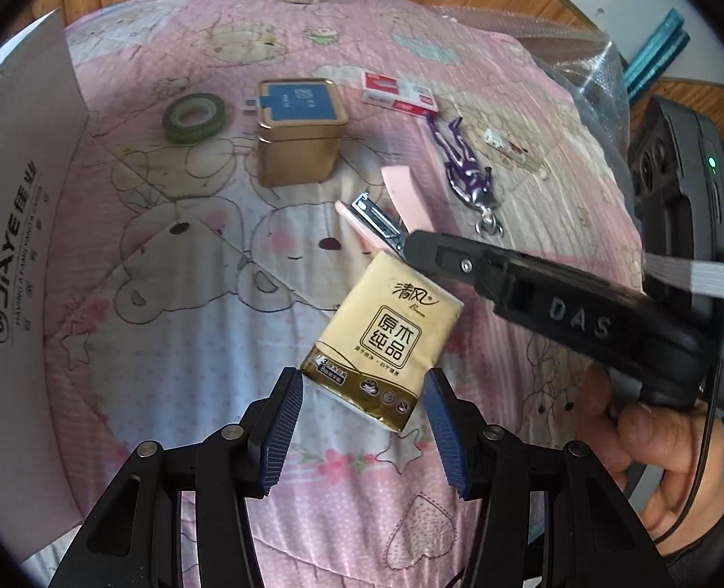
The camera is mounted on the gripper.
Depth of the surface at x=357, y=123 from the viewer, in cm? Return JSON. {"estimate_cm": 21}
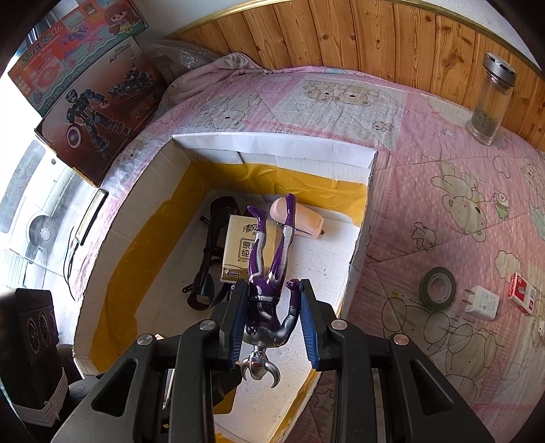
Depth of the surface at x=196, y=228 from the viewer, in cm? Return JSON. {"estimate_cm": 29}
